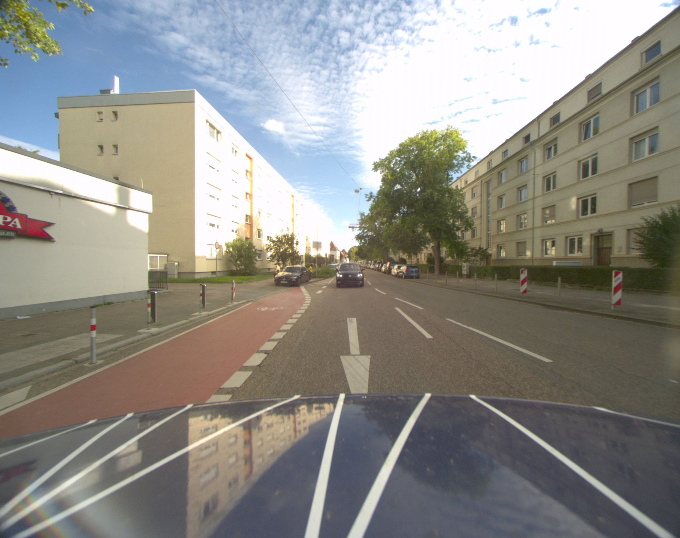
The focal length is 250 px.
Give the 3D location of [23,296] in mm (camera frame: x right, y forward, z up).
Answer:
(-8480, 6898, -730)

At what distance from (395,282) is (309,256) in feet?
139

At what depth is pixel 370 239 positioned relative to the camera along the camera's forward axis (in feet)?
227

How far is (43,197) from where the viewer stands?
23.7 feet

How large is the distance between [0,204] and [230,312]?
6126mm

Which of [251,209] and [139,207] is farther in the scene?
[251,209]

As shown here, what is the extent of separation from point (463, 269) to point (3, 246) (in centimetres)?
2754

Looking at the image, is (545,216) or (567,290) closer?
(567,290)

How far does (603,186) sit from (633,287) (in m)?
11.3

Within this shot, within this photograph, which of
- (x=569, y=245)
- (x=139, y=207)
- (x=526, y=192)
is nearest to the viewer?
(x=139, y=207)

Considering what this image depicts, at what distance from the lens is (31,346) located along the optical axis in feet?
17.1

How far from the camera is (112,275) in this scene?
920 centimetres

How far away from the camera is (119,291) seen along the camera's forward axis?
9.47 m

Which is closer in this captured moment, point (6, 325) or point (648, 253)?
point (6, 325)

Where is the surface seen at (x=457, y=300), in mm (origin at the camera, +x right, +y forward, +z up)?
(5280, 11340, -1417)

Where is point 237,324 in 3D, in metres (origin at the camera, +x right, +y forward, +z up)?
(-2.94, 7.32, -1.60)

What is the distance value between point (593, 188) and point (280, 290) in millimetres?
24413

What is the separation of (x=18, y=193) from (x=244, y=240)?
19.3 metres

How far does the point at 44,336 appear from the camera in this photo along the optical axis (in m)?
5.80

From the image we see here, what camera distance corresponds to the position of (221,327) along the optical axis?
709 cm

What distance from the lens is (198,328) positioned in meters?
6.98

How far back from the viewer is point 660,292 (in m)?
10.4

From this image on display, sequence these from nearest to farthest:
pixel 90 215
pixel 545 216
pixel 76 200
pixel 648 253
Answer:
pixel 76 200 < pixel 90 215 < pixel 648 253 < pixel 545 216
